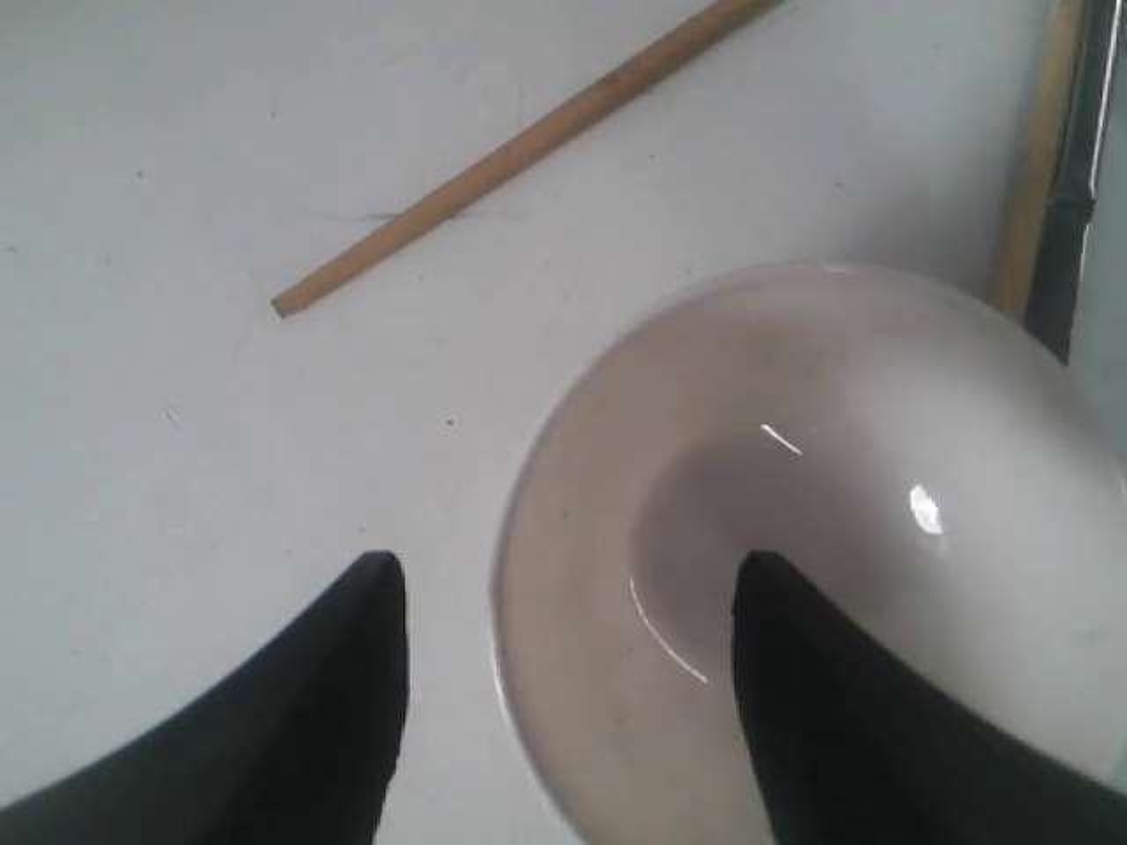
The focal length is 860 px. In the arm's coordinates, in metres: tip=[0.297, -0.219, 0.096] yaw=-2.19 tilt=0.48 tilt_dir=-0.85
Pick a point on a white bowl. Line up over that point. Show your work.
White bowl: at (858, 423)
Where the gripper would land: (544, 580)
Offset right in the picture ≈ 0.065 m
Offset up in the picture ≈ 0.031 m
Picture right, in the arm's axes = (cos(yaw), sin(yaw)) = (cos(-2.19), sin(-2.19)) = (-0.580, -0.814)
Picture up, in the arm's axes = (-sin(yaw), cos(yaw)) = (0.814, -0.580)
Move = offset right * picture right + offset up * picture up = 0.065 * (-0.580, -0.814) + 0.031 * (0.814, -0.580) = (-0.012, -0.071) m
New position = tip + move = (0.297, -0.219) + (-0.012, -0.071) = (0.285, -0.290) m
Distance to move = sqrt((-0.012)^2 + (-0.071)^2) = 0.072 m
Lined up before the move (within 0.02 m)? 0.072 >= 0.02, so no
